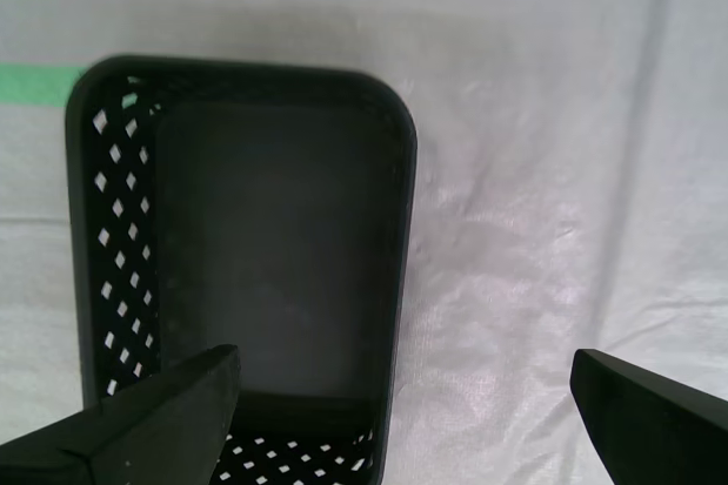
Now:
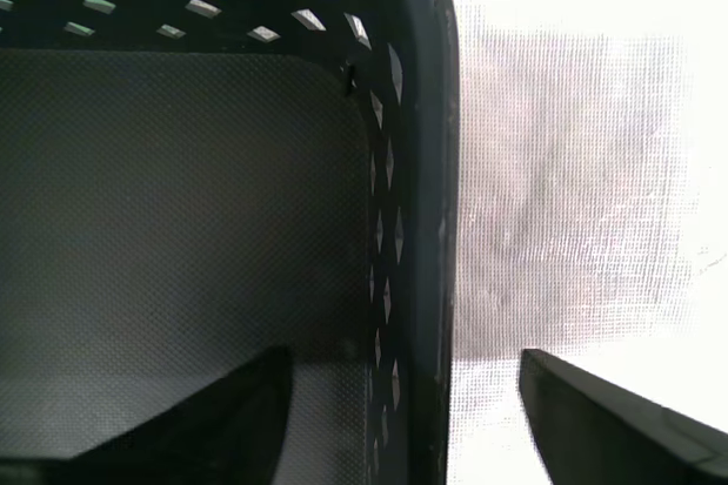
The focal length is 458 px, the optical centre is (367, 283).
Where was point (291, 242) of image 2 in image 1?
[353, 203]
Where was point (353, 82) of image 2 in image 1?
[389, 131]
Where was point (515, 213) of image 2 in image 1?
[465, 197]
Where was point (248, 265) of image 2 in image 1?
[331, 213]
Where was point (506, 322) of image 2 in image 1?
[456, 252]
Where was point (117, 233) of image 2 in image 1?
[271, 192]
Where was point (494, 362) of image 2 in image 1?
[448, 272]
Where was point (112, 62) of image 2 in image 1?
[277, 112]
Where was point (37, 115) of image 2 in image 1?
[240, 135]
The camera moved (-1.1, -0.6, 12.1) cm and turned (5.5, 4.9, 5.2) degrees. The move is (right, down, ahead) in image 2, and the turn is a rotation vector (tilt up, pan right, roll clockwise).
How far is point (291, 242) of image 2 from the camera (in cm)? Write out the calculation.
In image 1: (353, 203)
Lens distortion: small
With the camera's turn undone = (353, 203) rotated by (-5.5, -4.9, -5.2) degrees = (309, 251)
Disparity in x = 309 - 291 = 18 px
Pixels from centre = 309 - 367 = -58 px
Depth = (focal length * move right - pixels from centre * move ahead) / disparity = (458 * (-1.1) - (-58) * 12.1) / 18 = (-503.8 - (-701.8)) / 18 = 198 / 18 = 11.0 cm
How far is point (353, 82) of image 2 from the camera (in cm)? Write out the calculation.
In image 1: (389, 131)
Lens distortion: small
With the camera's turn undone = (389, 131) rotated by (-5.5, -4.9, -5.2) degrees = (338, 179)
Disparity in y = 179 - 82 = 97 px
Pixels from centre = 179 - 283 = -104 px
Depth = (focal length * move down - pixels from centre * move ahead) / disparity = (458 * (-0.6) - (-104) * 12.1) / 97 = (-274.8 - (-1258.4)) / 97 = 983.6 / 97 = 10.1 cm
